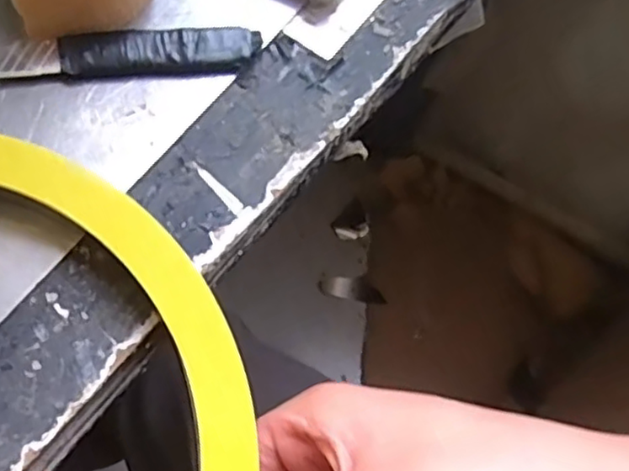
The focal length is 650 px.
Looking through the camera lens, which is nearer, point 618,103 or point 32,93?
point 32,93

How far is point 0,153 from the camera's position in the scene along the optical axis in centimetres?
21.0

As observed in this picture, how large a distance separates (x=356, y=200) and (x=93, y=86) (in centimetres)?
85.1

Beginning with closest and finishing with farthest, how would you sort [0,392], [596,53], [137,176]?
[0,392], [137,176], [596,53]

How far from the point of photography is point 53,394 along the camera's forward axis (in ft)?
0.660

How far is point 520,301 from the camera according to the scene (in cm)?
107.5

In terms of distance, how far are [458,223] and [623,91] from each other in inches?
10.89

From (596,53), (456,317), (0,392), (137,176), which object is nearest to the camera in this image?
(0,392)

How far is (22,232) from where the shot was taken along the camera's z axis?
0.218 metres

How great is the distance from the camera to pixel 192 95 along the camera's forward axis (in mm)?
252

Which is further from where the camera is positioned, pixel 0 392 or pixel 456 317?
pixel 456 317

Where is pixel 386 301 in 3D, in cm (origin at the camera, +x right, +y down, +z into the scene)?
(10.3, 10.5, 104.6)

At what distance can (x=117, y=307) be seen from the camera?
0.710 ft

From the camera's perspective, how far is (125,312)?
0.216m

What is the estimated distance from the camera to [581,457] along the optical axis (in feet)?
0.663

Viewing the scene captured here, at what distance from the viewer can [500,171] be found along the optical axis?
110.8cm

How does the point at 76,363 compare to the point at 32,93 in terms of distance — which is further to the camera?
the point at 32,93

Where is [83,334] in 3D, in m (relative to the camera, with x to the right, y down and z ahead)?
(-0.078, 0.033, 0.210)

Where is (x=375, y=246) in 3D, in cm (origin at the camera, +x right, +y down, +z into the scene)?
(8.9, 2.0, 107.3)

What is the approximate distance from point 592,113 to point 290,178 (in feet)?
2.724

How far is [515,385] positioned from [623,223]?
281mm

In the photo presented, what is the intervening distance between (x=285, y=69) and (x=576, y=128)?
83.1 cm

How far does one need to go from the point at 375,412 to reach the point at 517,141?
91.2 cm
